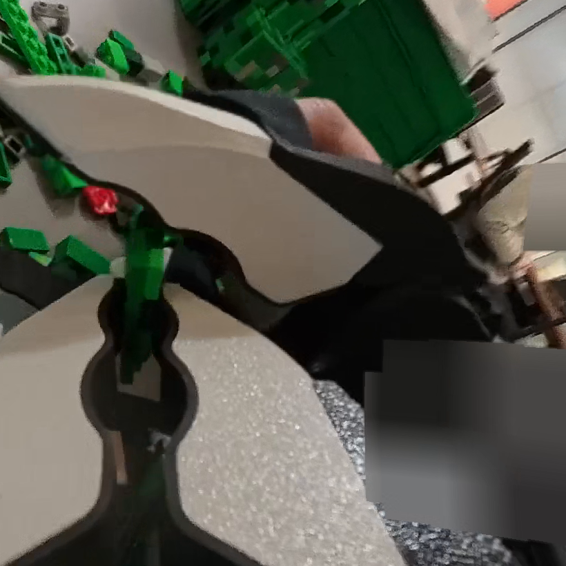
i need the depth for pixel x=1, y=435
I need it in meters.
0.073 meters
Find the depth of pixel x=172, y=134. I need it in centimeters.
11.3 centimeters
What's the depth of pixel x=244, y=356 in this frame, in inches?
4.0 inches
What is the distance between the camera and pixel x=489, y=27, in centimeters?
53.4 centimeters
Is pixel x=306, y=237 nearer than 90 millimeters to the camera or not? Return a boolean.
false
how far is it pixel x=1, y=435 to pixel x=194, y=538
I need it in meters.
0.033 meters
